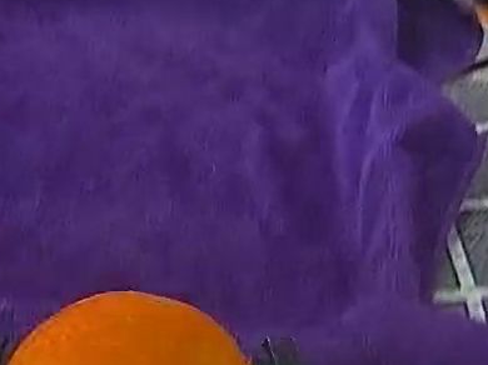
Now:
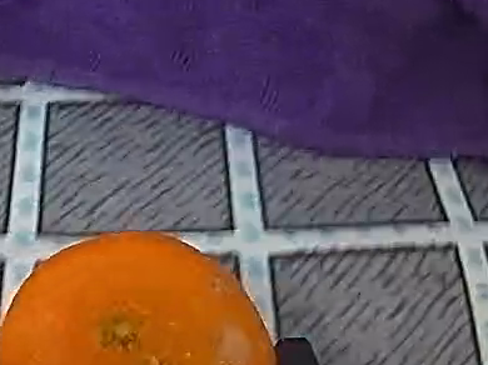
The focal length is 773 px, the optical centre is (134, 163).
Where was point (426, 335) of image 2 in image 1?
out of view
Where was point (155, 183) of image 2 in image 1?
out of view
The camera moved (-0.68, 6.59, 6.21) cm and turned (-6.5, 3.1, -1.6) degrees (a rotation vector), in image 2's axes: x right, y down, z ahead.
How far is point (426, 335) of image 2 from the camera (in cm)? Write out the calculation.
Match in image 1: out of view, so can't triangulate
Depth by eye ≈ 12.8 cm
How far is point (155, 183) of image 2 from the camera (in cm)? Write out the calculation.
Match in image 1: out of view, so can't triangulate
Depth by eye ≈ 15.2 cm
